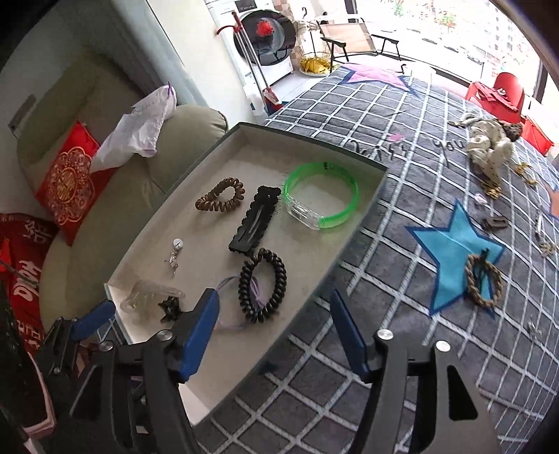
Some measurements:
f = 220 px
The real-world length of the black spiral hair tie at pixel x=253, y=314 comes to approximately 65 mm.
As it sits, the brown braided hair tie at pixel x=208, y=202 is 20 mm tall.
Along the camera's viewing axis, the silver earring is 226 mm out.
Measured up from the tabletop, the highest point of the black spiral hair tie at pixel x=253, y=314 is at 16 mm.
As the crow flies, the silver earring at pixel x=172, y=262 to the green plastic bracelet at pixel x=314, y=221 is 161 mm.
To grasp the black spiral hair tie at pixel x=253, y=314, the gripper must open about 41 mm.
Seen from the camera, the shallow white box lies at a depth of 233 mm.
